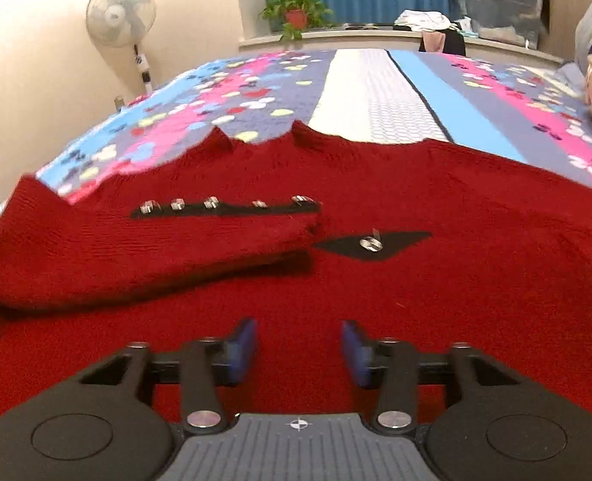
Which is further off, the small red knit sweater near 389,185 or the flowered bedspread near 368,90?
the flowered bedspread

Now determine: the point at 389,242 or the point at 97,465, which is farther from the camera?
the point at 389,242

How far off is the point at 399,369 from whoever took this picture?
approx. 7.6cm

